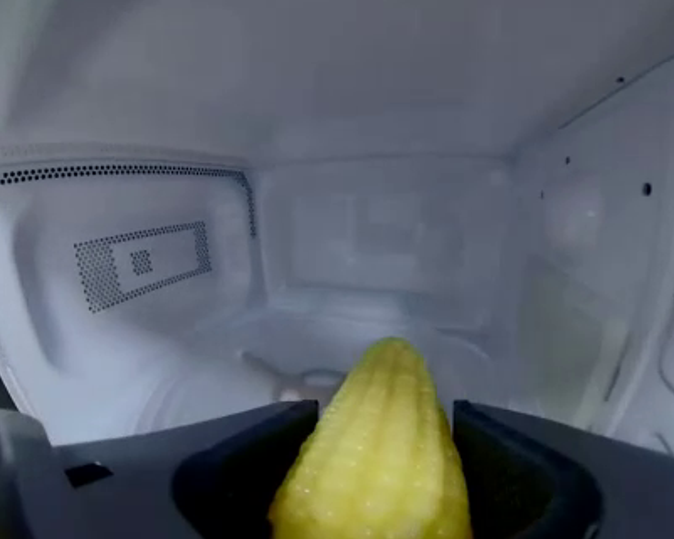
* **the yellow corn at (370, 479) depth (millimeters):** 61
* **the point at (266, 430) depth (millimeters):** 70
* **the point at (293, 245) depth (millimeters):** 299
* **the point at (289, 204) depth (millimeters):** 285
